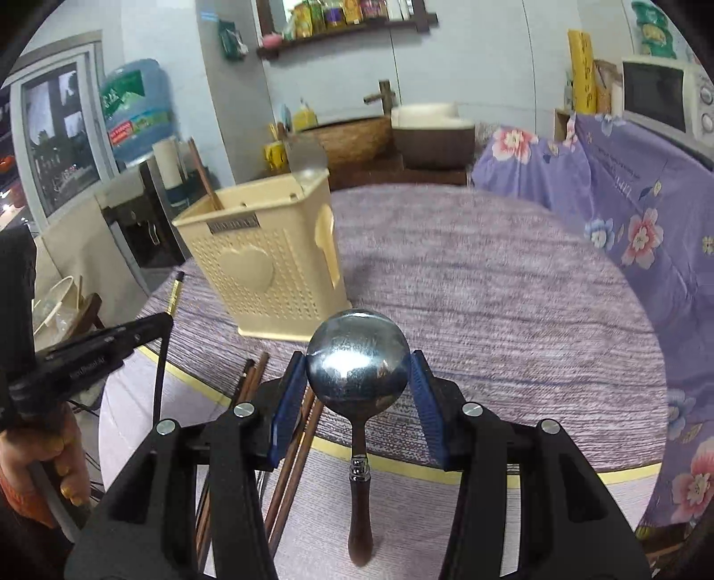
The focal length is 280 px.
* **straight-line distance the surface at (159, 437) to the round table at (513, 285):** 340 millimeters
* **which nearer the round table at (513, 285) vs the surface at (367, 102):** the round table at (513, 285)
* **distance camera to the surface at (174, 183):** 702 millimeters
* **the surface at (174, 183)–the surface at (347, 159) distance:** 573 millimeters
